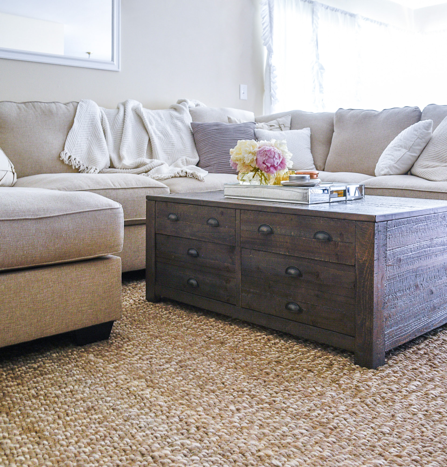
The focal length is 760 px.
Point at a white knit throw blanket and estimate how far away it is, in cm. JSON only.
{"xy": [133, 140], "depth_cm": 425.6}
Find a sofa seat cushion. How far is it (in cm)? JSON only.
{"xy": [104, 187], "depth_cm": 359.8}
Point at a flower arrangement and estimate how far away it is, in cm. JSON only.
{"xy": [260, 159], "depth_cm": 316.8}
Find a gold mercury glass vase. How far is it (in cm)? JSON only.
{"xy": [263, 177], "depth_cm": 324.3}
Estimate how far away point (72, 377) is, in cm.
267.3
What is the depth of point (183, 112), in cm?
457.8
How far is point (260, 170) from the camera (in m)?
3.224
